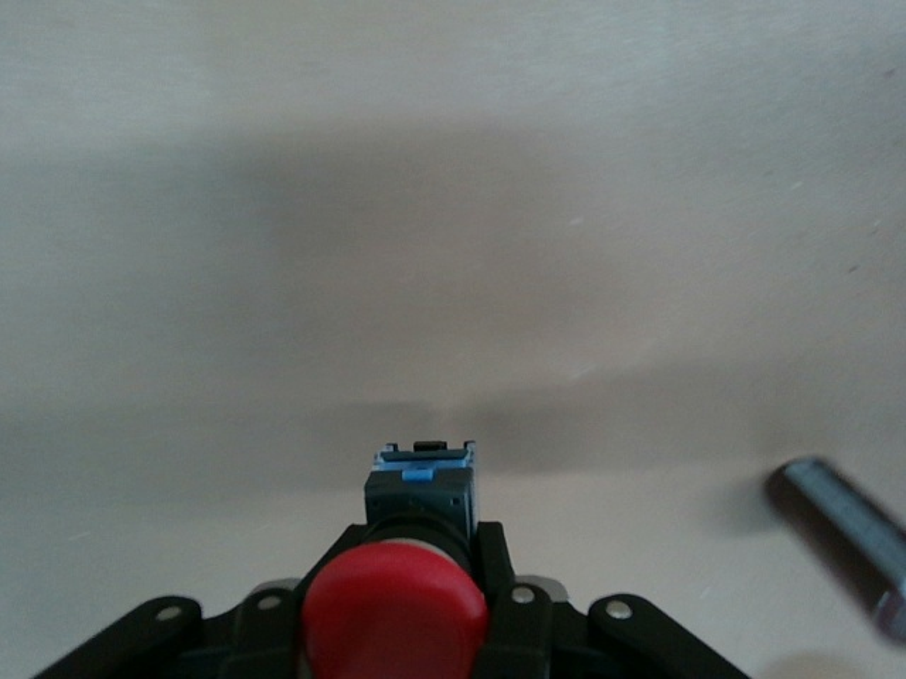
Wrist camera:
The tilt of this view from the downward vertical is 24°.
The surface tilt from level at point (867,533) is 86°.
